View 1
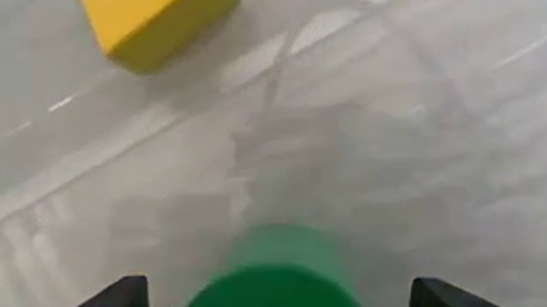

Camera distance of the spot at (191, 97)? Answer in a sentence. The picture puts the spot at (191, 97) at a depth of 140 millimeters.
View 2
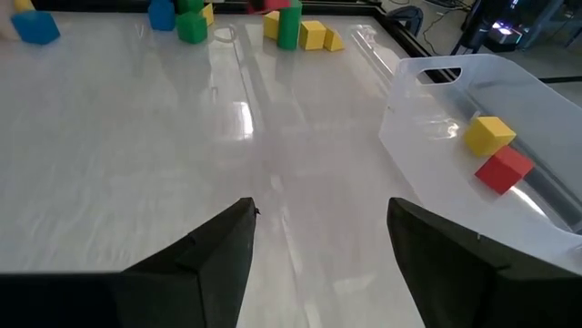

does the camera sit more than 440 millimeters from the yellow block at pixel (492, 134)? no
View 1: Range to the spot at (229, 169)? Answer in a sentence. The camera is separated from the spot at (229, 169) by 140 millimeters.
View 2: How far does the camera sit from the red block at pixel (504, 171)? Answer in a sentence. The scene depth at the red block at pixel (504, 171) is 277 millimeters.
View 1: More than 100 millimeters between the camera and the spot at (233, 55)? yes
